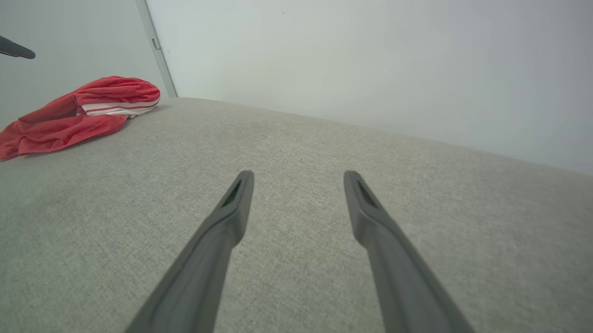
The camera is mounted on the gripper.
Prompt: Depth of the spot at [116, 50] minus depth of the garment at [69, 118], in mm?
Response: 361 mm

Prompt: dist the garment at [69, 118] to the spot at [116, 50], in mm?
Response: 514 mm

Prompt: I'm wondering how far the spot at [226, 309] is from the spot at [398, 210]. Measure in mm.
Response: 141 mm

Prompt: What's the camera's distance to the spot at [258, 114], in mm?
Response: 412 mm

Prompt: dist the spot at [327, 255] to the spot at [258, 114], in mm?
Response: 316 mm

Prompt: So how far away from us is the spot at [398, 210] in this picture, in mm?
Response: 181 mm

